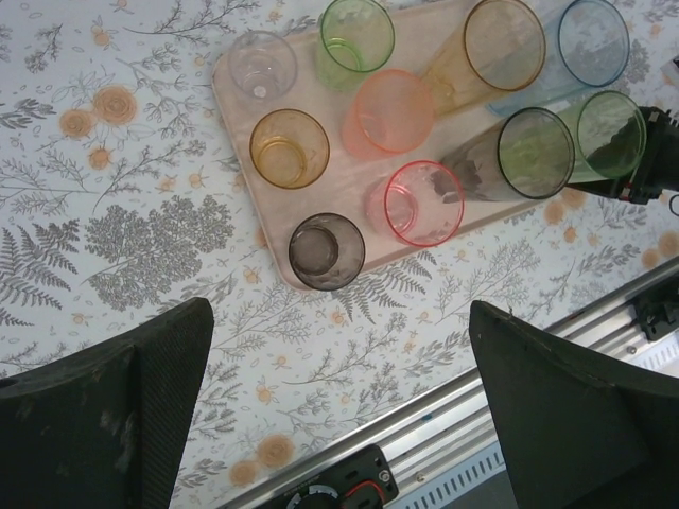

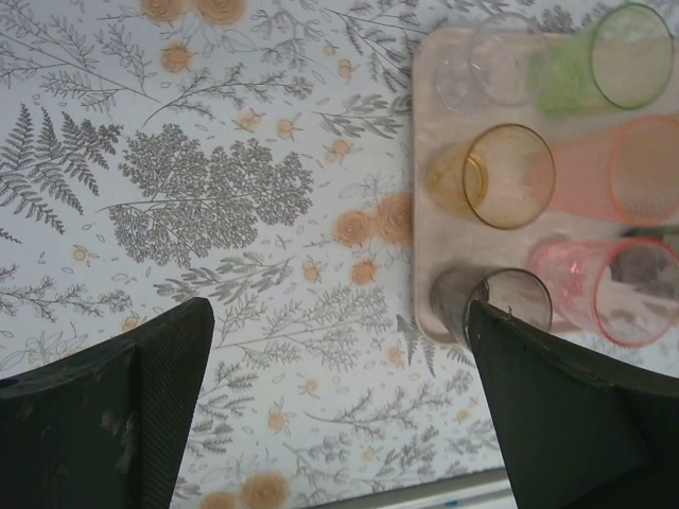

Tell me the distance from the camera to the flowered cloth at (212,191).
about 32.3 centimetres
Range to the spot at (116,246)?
about 31.3 centimetres
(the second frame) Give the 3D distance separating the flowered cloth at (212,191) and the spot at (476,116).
about 23.2 centimetres
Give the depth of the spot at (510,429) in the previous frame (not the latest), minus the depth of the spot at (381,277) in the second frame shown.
-24.7 centimetres
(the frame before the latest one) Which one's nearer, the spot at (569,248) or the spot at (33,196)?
the spot at (33,196)
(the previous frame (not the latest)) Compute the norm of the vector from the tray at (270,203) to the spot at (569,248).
about 40.1 centimetres
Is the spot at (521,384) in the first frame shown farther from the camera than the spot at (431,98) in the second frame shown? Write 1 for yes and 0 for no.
0
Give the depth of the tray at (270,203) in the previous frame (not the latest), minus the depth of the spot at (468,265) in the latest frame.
7.7 centimetres
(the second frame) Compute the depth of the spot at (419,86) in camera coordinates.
about 34.4 centimetres
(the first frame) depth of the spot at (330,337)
about 47.7 centimetres
